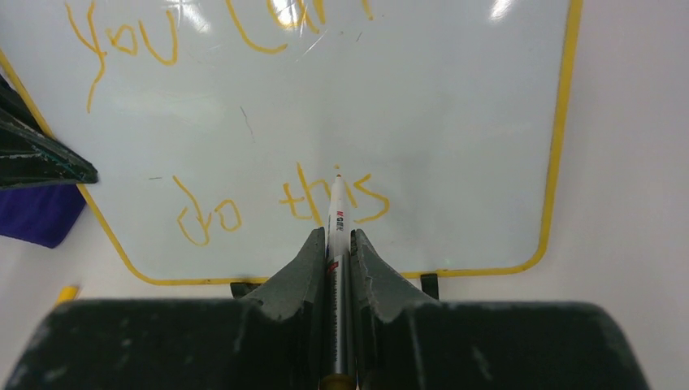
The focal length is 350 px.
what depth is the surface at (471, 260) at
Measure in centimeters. Approx. 27.1 cm.
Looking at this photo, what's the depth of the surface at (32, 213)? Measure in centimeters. Approx. 38.6 cm.
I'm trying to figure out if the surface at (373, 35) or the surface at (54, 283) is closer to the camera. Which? The surface at (373, 35).
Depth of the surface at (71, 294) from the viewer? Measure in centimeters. Approx. 34.8 cm.
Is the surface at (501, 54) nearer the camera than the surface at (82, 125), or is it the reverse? The surface at (501, 54).
